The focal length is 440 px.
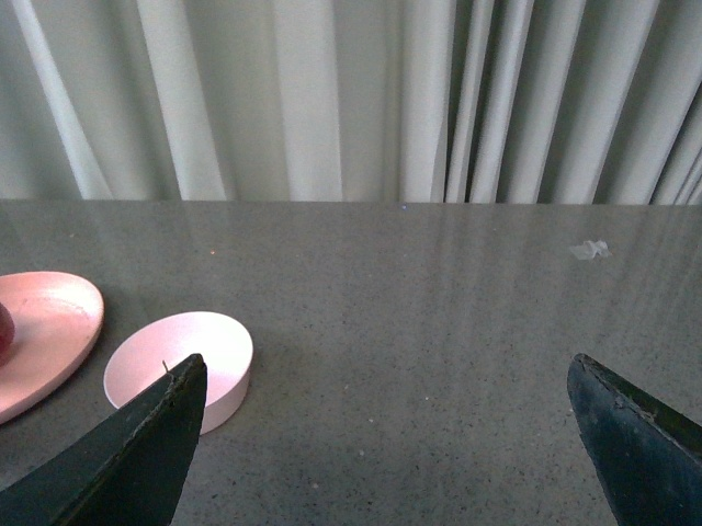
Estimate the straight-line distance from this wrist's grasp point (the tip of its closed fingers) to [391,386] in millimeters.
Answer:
302

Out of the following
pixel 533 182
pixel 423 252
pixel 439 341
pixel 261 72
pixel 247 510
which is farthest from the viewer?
pixel 533 182

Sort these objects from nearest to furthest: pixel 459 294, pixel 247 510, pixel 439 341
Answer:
pixel 247 510 < pixel 439 341 < pixel 459 294

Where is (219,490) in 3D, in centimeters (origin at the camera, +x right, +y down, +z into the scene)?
(-9.4, 15.9, 31.0)

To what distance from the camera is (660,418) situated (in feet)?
0.250

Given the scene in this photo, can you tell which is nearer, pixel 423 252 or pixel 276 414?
pixel 276 414

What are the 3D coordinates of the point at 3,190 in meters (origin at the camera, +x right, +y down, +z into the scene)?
(-0.606, -0.137, 0.754)

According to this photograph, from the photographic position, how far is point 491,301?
0.493m

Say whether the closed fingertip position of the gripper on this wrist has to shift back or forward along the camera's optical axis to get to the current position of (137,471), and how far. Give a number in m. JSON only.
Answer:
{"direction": "back", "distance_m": 0.028}

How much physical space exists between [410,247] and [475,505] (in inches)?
14.07

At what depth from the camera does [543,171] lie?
2.199 feet

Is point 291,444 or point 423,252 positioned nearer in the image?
point 291,444

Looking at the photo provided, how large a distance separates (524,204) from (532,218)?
0.176 feet

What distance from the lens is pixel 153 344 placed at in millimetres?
402

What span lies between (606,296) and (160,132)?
68.3cm

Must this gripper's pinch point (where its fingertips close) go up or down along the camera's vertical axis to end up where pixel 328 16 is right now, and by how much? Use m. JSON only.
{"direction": "up", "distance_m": 0.346}

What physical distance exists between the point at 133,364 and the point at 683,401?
1.572 ft

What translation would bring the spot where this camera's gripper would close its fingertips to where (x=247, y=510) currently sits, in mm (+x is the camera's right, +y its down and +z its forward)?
(-79, 144, 197)

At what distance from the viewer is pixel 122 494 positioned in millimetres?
69

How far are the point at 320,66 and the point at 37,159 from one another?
0.526 metres

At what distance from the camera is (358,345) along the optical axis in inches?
17.04

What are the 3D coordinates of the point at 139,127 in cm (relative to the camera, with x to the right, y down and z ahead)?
(-33.8, -22.6, 69.4)

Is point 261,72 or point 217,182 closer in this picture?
point 261,72

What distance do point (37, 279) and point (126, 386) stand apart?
0.760ft

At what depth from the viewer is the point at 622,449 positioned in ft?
0.270

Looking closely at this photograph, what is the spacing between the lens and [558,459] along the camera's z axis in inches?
12.93

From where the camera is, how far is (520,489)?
309mm
